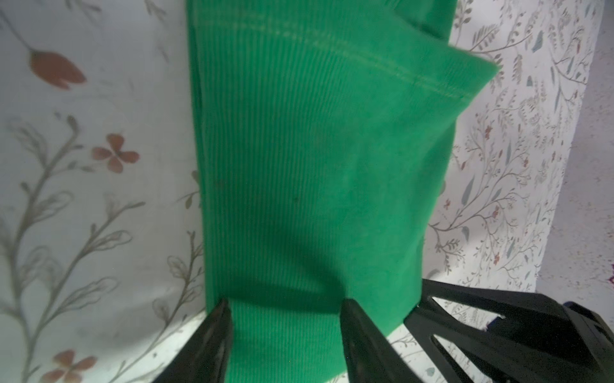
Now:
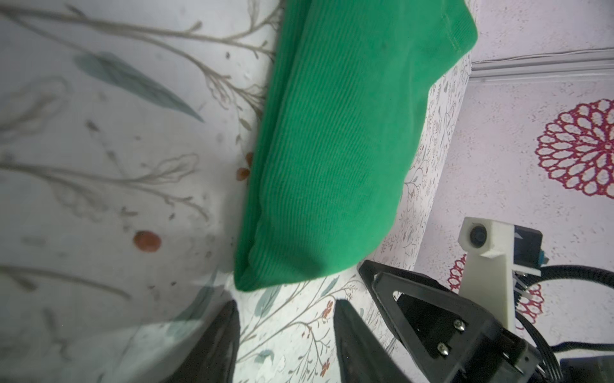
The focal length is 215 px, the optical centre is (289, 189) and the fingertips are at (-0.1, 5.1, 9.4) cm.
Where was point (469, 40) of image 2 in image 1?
[480, 76]
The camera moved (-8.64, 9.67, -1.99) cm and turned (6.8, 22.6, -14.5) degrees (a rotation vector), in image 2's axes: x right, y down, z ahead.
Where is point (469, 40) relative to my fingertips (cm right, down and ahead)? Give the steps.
In image 1: (480, 76)
Lens distortion: small
With the camera's turn undone = (480, 76) rotated by (-6.8, -22.6, 14.5) degrees = (372, 156)
Shift in y = 156 - 40 = 116 px
Pixels from centre = 156 - 189 = -33 px
Depth = (focal length × move down - pixels from centre × move ahead) / shift = (215 × 9.67 - (-33) × (-1.99)) / 116 = (2079.05 - 65.67) / 116 = 2013.38 / 116 = 17.4 cm
Right of the camera ≈ 14.7 cm
Down from the camera ≈ -11.4 cm
From the fingertips = (right, down, depth) - fingertips = (14.7, -11.4, 17.4) - (-0.1, 5.1, 9.4) = (14.8, -16.5, 8.0) cm
Would closing now pinch that exact spot? no
